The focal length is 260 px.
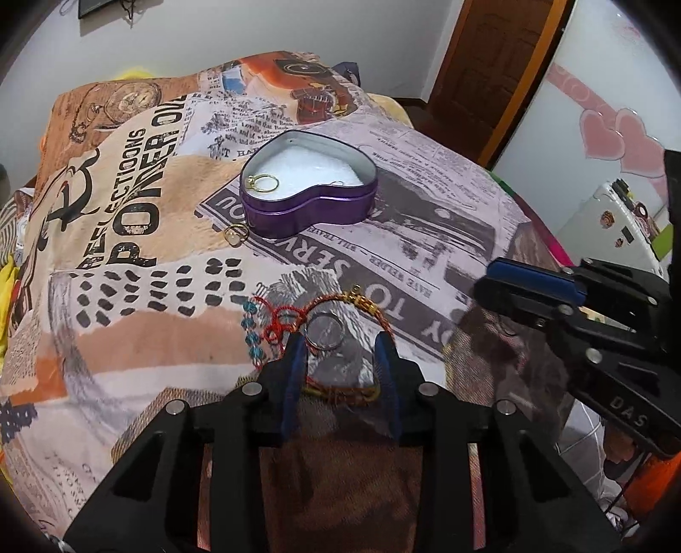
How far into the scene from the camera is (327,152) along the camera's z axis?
210mm

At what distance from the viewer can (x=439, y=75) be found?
1497 millimetres

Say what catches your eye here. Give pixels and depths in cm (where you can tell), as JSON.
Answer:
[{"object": "red braided bracelet", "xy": [310, 306]}, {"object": "purple heart-shaped tin", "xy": [317, 209], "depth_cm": 17.6}, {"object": "silver ring", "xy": [325, 331]}, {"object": "wooden door", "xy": [489, 64]}, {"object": "gold ring", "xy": [264, 182]}, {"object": "white cabinet", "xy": [613, 221]}]

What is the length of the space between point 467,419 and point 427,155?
0.276m

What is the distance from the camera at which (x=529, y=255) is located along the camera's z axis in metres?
0.193

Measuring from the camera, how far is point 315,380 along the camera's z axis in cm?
12.2

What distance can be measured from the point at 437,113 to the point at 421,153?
6.544 feet

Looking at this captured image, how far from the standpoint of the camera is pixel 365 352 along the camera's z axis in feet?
0.441

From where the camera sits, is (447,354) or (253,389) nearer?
(253,389)

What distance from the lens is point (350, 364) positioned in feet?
0.426

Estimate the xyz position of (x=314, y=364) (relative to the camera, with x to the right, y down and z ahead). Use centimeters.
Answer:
(-1.4, 4.7, 12.9)

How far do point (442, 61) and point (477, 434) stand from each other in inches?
89.23

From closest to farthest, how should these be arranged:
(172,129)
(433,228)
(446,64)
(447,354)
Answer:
1. (447,354)
2. (433,228)
3. (172,129)
4. (446,64)

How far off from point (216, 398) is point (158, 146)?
0.866ft

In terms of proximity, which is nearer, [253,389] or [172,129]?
[253,389]

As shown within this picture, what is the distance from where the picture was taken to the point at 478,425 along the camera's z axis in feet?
0.202

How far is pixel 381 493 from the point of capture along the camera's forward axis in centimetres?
8.4

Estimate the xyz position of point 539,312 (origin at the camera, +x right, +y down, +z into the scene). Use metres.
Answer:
(0.085, 0.016, 0.088)
